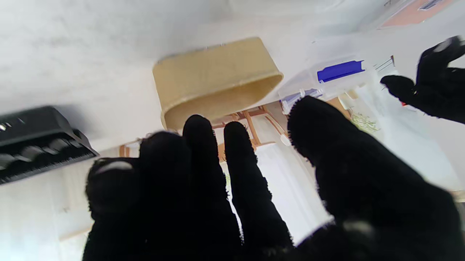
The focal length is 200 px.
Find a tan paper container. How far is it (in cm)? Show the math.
Pixel: (213, 80)
Edge pixels: (159, 97), (274, 64)
Size in pixels = sqrt((274 - 159)^2 + (97 - 64)^2) = 120 px
Actual size ≈ 14.3 cm
Depth = focal length * actual size / size in pixels = 200 * 14.3 / 120 = 23.8 cm
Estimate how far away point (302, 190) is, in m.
0.64
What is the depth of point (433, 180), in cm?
79.8
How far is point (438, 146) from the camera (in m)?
0.82
